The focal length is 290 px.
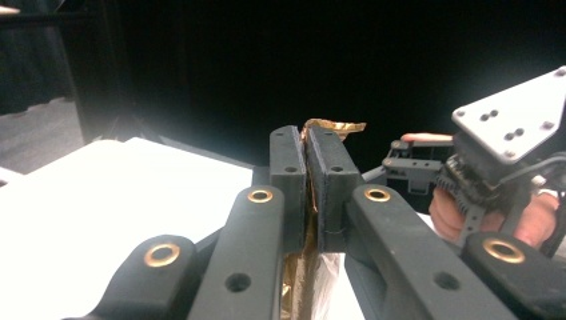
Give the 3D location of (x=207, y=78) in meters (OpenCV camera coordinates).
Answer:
(-0.317, -0.346, 1.214)

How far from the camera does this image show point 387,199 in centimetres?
7.4

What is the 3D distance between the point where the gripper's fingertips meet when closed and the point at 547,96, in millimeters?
196

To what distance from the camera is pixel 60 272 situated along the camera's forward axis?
0.260 m

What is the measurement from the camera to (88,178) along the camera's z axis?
15.03 inches

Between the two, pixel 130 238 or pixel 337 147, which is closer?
pixel 337 147

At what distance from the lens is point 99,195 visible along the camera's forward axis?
35.6 cm

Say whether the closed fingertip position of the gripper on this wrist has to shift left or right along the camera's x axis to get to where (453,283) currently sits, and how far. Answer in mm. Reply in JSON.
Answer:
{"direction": "right", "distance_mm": 20}

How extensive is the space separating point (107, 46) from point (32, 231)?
3.568ft

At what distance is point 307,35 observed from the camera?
3.315 ft

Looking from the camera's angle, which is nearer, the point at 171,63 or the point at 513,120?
the point at 513,120

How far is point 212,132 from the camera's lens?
4.379ft

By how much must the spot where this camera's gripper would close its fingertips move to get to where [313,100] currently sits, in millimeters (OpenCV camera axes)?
(104, -230, 995)

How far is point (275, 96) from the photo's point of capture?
1151mm

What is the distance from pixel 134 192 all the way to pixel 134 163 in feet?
0.233

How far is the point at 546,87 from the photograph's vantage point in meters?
0.200

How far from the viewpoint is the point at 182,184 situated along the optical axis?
0.390m

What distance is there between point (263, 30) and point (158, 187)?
0.851m

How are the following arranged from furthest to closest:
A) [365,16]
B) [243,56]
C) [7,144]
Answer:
[7,144] → [243,56] → [365,16]

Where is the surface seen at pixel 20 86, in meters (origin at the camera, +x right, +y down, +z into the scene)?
(-1.736, -0.493, 1.903)

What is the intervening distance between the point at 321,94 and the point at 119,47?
0.832 meters

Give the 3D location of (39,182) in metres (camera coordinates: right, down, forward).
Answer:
(-0.325, 0.029, 0.383)

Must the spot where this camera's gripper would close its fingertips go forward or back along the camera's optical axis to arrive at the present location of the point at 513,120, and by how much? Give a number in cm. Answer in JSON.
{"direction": "forward", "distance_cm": 8.5}

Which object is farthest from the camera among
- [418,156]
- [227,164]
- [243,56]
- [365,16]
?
[243,56]

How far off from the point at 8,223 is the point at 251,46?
3.122ft

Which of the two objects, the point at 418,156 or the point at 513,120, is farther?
the point at 418,156

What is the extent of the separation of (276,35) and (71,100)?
2020 millimetres
